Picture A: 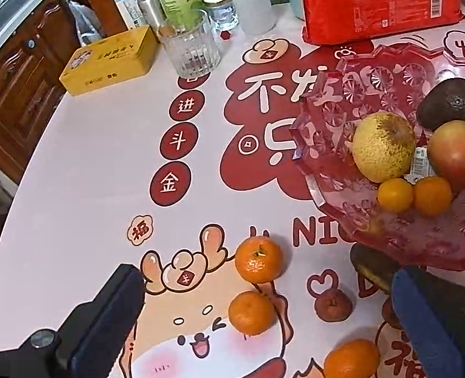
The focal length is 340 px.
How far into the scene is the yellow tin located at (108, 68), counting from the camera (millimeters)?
551

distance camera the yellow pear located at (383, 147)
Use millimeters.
285

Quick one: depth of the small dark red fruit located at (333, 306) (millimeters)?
261

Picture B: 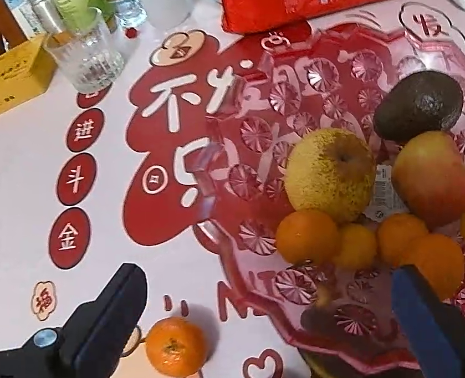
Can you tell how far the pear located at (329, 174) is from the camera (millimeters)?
207

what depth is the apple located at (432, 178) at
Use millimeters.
198

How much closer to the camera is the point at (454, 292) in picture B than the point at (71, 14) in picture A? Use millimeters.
1363

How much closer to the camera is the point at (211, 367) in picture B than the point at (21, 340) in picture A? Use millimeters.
120

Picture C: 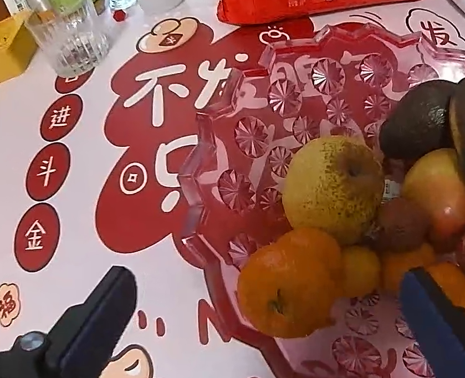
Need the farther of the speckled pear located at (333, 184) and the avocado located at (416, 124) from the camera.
avocado

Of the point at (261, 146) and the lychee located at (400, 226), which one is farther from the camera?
point at (261, 146)

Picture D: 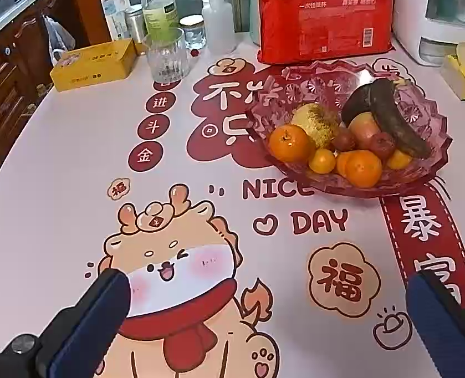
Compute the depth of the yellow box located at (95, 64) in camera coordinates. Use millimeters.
633

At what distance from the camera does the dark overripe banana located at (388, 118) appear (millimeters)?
376

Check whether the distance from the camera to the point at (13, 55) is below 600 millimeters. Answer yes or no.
No

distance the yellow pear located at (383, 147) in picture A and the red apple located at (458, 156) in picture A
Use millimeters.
75

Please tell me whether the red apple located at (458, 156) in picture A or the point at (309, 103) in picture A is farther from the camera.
point at (309, 103) in picture A

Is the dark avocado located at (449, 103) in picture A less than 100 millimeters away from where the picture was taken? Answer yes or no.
No

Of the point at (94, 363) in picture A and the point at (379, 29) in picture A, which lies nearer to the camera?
point at (94, 363) in picture A

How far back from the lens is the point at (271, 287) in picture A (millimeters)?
311

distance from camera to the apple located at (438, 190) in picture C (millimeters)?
179

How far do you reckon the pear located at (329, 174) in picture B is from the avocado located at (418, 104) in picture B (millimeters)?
98

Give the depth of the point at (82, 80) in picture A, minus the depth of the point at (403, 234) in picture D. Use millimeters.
201

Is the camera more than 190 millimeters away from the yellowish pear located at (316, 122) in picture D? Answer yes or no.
Yes

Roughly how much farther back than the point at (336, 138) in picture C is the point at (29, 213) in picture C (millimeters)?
80

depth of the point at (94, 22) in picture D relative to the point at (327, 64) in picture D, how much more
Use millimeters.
220

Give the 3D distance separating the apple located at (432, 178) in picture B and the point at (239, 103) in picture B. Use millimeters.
151

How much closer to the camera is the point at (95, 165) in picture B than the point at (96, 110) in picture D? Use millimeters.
256

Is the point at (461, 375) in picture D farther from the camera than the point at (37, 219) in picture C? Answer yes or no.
No

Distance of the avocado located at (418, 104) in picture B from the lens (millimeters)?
224

